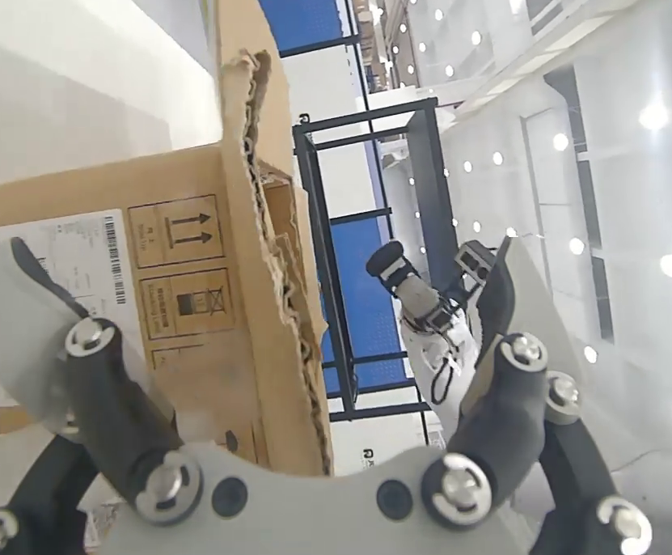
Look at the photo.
Prompt: Hey, which is nearer the camera, the spot at (103, 383) or the spot at (366, 189)?
Response: the spot at (103, 383)

Prompt: i need the depth for the spot at (635, 481)
Report lengths in feet.
Response: 1.9 ft

Prompt: Report the depth value at the spot at (530, 345). Report lengths in feet.
Response: 0.3 ft

Prompt: distance the spot at (366, 189) and the spot at (103, 383)
Report lengths in feet.
Response: 10.3 ft

